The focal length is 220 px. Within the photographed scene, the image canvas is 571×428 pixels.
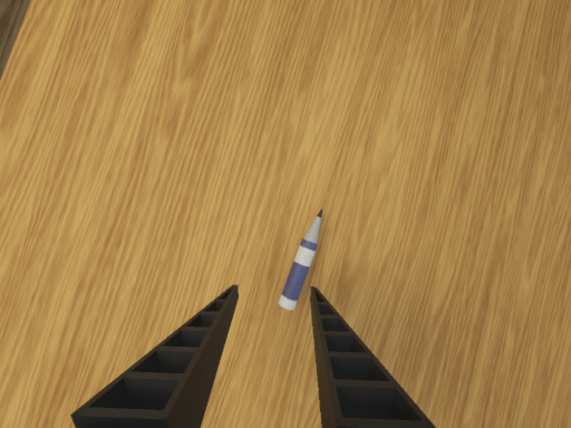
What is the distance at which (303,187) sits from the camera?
22.2 cm

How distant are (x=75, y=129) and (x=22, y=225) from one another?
95mm

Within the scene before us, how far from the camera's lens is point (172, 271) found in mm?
205

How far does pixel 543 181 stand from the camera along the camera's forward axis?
0.258 meters

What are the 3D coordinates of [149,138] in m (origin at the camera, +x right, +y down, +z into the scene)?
(-0.128, -0.071, 0.205)

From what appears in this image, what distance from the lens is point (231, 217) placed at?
213 millimetres

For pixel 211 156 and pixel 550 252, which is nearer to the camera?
pixel 211 156

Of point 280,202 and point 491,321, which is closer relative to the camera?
point 280,202

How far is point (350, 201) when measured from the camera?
228 mm

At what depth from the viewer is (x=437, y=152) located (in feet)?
0.793

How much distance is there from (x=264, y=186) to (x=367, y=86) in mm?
155

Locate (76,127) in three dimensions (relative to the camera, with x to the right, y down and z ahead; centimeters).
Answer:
(-19.0, -7.8, 19.8)

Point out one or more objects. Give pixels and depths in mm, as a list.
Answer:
- marker [300,266]: 204 mm

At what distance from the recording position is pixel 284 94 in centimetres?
22.2

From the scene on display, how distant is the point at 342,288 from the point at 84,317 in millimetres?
242

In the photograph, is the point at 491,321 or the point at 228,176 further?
the point at 491,321

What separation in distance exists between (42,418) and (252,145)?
306 millimetres

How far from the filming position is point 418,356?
23.4 centimetres
